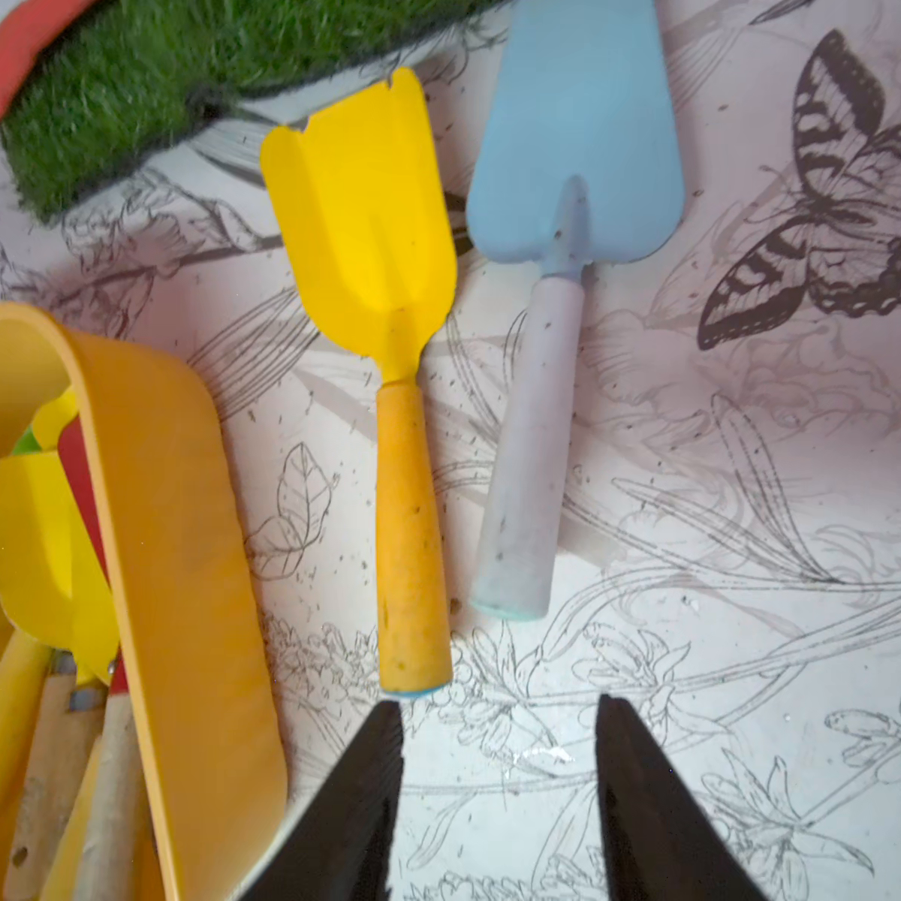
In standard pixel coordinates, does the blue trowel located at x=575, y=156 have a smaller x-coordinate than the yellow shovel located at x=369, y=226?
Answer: no
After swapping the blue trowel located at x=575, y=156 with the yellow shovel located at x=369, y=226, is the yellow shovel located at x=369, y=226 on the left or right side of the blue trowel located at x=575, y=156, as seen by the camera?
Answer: right
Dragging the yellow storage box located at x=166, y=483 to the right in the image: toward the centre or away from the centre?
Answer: toward the centre
